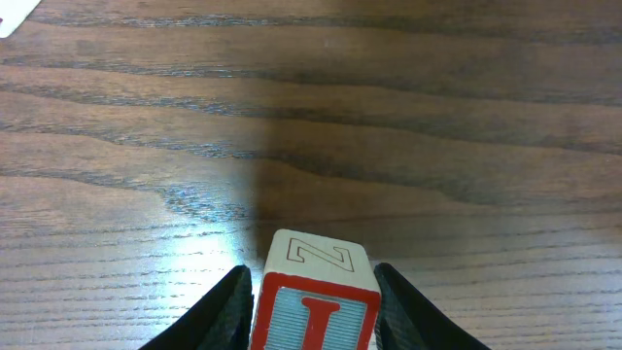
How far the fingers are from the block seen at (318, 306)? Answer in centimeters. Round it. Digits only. 2
